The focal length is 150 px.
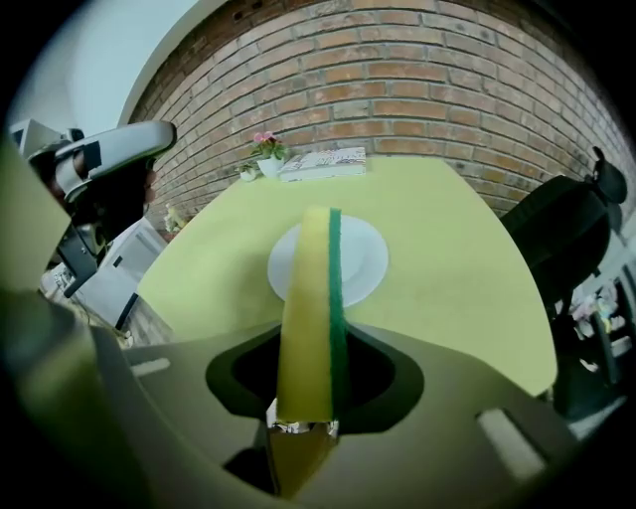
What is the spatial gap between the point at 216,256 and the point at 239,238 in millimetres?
59

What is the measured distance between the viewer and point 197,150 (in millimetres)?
549

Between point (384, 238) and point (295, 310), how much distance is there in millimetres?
168

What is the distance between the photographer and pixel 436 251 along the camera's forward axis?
171mm

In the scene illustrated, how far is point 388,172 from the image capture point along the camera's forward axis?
352 mm

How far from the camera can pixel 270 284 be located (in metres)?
0.19

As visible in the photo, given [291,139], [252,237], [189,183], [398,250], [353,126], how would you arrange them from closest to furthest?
1. [398,250]
2. [252,237]
3. [353,126]
4. [291,139]
5. [189,183]

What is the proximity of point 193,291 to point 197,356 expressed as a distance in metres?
0.11

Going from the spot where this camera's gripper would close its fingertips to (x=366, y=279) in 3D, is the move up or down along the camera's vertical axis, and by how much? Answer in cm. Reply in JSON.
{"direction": "up", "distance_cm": 2.0}

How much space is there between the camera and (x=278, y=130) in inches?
17.72

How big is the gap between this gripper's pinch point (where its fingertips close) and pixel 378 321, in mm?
73

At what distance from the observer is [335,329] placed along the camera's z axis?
82mm

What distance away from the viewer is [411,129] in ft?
1.14

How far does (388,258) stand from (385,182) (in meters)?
0.24

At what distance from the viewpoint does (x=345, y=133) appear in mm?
419

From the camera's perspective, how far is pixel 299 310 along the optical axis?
0.291 feet

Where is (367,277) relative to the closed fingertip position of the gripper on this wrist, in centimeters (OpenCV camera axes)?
(5.9, -2.2, 5.2)

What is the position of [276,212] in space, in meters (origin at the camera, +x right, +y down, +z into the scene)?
(-0.092, -0.080, 0.314)

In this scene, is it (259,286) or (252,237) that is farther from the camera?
(252,237)

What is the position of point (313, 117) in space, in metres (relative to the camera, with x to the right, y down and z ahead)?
(-0.019, -0.430, 0.399)

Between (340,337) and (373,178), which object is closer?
(340,337)

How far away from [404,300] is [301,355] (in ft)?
0.40

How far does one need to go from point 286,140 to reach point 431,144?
1.639 feet

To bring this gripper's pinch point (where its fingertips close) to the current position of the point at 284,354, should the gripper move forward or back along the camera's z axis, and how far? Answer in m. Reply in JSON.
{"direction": "back", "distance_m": 0.034}

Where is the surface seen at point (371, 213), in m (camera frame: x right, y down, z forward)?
(0.090, -0.063, 0.250)

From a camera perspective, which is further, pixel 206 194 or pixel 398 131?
pixel 206 194

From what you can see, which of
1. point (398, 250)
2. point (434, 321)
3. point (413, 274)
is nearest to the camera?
point (434, 321)
